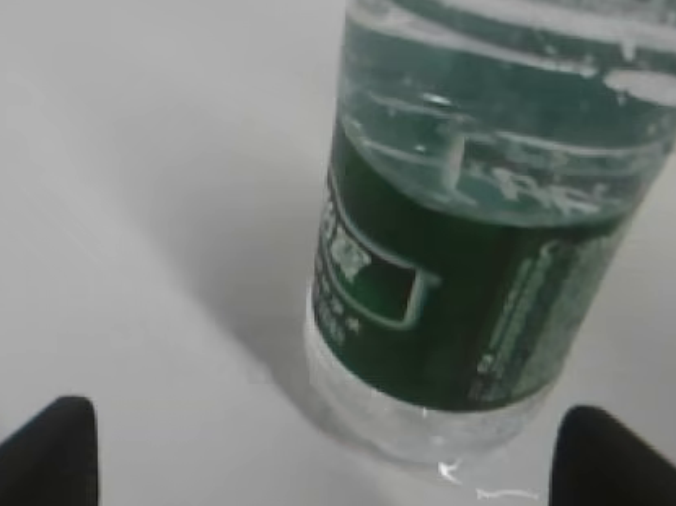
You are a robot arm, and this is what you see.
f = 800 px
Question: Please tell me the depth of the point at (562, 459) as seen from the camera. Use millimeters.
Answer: approx. 117 mm

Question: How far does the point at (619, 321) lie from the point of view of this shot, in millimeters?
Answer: approx. 198 mm

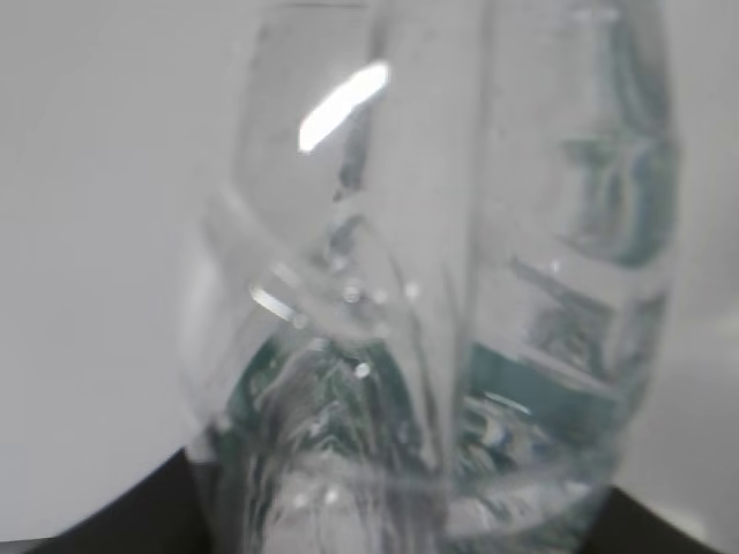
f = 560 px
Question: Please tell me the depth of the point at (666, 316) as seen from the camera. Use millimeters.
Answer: approx. 206 mm

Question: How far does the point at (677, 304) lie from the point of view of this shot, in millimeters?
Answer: approx. 203 mm

